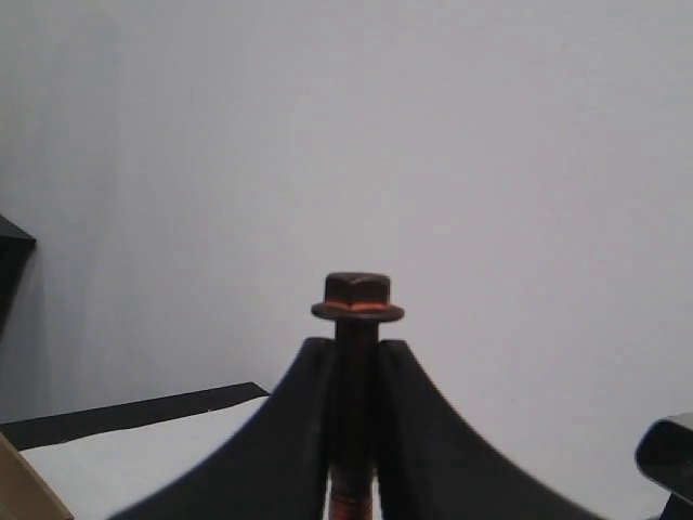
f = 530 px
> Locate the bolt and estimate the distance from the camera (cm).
column 357, row 298, 11 centimetres
